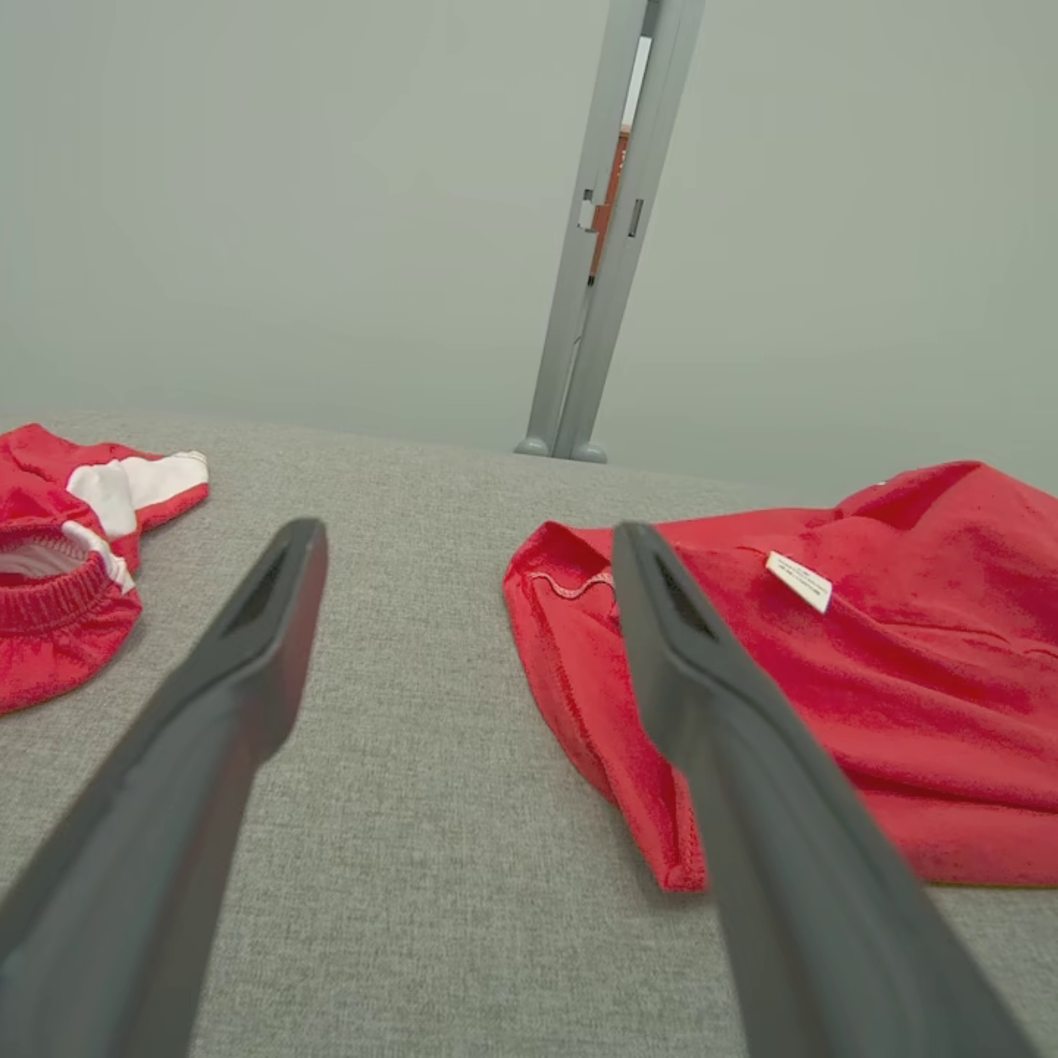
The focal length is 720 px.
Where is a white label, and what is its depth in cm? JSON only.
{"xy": [808, 585], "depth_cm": 27.3}
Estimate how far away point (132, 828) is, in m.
0.06
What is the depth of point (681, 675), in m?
0.08
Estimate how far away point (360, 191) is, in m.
0.67
